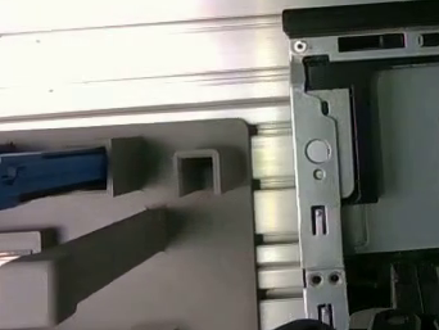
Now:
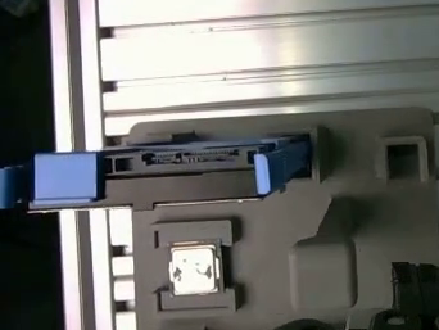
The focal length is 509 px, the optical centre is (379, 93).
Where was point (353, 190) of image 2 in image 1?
[167, 201]
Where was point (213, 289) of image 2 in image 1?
hidden
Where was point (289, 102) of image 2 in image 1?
[110, 113]
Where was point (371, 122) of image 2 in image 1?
[188, 134]
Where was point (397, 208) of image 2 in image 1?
[212, 219]
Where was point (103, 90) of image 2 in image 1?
out of view
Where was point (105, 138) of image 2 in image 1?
out of view
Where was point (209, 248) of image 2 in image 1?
hidden
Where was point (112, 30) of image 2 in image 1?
out of view
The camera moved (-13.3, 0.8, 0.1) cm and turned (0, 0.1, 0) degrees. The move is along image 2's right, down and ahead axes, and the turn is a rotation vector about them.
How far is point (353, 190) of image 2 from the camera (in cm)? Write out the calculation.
Same point in image 1: (167, 201)
Lens distortion: small
Without the rotation = (167, 201) rotated by (0, -0.1, 0) degrees = (166, 201)
Parallax in x = 166 - 353 = -187 px
Pixels from centre = 166 - 379 = -213 px
Depth = (focal length * move right - pixels from centre * move ahead) / parallax = (509 * (-13.3) - (-213) * 0.1) / (-187) = (-6769.7 - (-21.3)) / (-187) = -6748.4 / (-187) = 36.1 cm
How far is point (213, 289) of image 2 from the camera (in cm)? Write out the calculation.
Same point in image 1: hidden, so can't triangulate
Estimated depth ~ 34.5 cm
